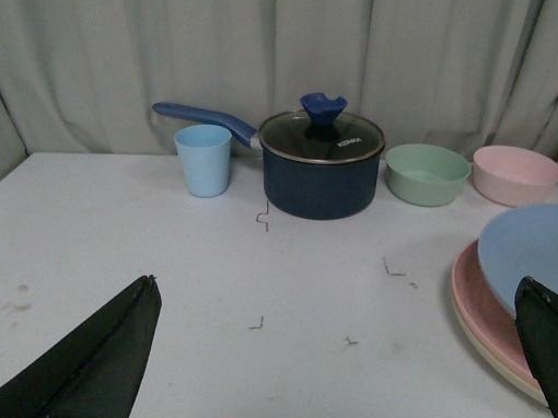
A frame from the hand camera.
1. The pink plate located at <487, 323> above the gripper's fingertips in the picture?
No.
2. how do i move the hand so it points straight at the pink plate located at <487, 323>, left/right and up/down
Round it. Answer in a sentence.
Depth aside, aligning with the pink plate located at <487, 323> needs a move of 0.18 metres to the right and 0.24 metres down.
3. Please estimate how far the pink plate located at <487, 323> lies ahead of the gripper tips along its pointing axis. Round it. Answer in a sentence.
Measured along the approach axis, the fingertips are short of the pink plate located at <487, 323> by 0.21 metres.
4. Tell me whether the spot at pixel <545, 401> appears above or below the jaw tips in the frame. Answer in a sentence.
In the frame, the spot at pixel <545, 401> is below the jaw tips.
